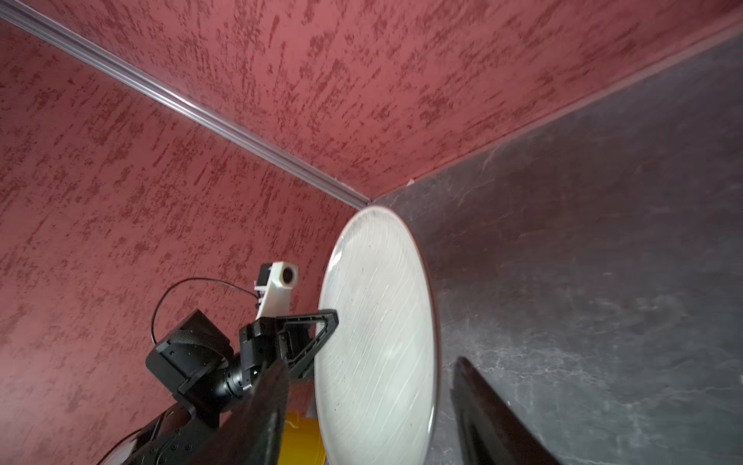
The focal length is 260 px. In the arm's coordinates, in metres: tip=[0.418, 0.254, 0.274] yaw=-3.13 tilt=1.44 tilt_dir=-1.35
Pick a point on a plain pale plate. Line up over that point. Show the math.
Plain pale plate: at (377, 360)
Going straight down, the gripper lands at: (654, 459)
Offset right in the picture ≈ -0.096 m
Offset up in the picture ≈ 0.059 m
Picture right, in the arm's axes = (cos(yaw), sin(yaw)) = (cos(-3.13), sin(-3.13)) = (-1.000, -0.012)
Picture up, in the arm's axes = (-sin(yaw), cos(yaw)) = (0.012, -1.000)
Move = offset right × picture right + offset up × picture up = -0.096 × (-1.000, -0.012) + 0.059 × (0.012, -1.000) = (0.097, -0.058) m
Target = tip + move = (0.418, 0.254) + (0.097, -0.058) = (0.515, 0.196) m
Distance to move = √(0.097² + (-0.058)²) = 0.113 m
Lined up to begin with (within 0.02 m)? 0.113 ≥ 0.02, so no
